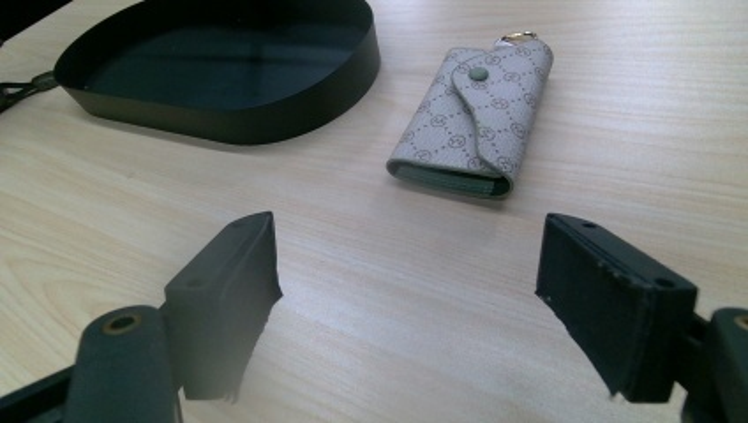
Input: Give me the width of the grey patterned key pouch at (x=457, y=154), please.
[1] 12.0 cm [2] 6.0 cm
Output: [2]
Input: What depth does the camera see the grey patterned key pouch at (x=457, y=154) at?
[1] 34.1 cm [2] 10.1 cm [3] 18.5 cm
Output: [3]
